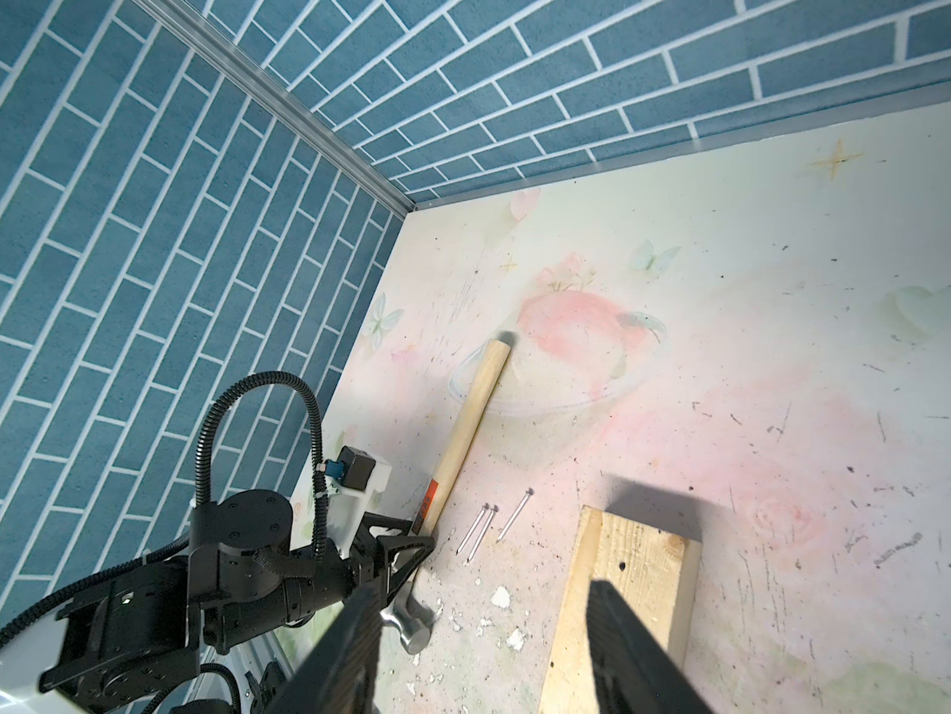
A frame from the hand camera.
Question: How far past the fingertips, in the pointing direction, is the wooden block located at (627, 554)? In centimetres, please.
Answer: Roughly 14.3 cm ahead of the tips.

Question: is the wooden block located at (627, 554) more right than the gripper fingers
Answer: yes

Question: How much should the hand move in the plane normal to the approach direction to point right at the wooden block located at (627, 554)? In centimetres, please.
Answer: It's 11.0 cm to the right and 15.3 cm down.

